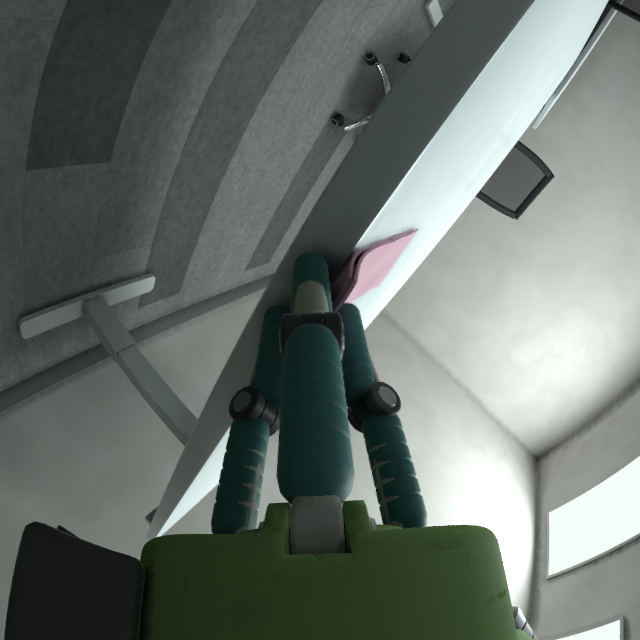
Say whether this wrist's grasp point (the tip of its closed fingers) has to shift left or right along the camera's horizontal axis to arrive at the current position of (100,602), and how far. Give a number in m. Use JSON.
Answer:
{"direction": "left", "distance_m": 0.029}

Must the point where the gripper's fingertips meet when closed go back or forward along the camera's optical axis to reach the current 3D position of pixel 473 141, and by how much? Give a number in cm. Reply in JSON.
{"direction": "forward", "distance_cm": 2.3}

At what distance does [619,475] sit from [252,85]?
9.405ft

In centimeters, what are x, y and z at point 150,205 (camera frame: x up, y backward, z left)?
(36.7, -89.6, 54.3)

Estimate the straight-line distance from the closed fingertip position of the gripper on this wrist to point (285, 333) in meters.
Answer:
0.052

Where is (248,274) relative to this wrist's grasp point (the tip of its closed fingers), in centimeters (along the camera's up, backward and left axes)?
(26.9, -175.1, 42.2)

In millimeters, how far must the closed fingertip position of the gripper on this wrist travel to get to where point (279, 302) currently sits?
24

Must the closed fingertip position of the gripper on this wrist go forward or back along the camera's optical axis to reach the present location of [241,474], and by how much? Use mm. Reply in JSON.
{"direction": "back", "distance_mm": 44}

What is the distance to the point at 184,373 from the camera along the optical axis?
129.7 cm

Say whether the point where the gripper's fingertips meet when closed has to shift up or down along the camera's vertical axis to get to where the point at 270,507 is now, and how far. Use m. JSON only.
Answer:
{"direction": "down", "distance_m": 0.031}

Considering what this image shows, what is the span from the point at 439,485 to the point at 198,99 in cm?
204.4

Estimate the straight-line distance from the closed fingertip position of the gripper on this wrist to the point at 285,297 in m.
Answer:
0.021

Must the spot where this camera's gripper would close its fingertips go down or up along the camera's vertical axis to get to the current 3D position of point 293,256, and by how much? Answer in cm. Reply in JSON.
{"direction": "up", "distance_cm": 2.6}

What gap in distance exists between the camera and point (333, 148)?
153.2cm

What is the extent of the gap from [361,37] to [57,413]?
1.838 meters

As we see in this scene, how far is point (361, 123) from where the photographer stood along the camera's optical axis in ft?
4.290

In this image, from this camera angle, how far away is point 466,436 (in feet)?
6.685

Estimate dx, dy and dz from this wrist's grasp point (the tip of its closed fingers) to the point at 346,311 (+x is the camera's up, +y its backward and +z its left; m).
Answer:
(0.002, -0.005, -0.015)

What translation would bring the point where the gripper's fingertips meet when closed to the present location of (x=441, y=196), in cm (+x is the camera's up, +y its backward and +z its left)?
(8.8, -8.0, -9.2)

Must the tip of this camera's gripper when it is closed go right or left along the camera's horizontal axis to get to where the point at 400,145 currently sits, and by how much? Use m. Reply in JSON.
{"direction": "right", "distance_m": 0.032}
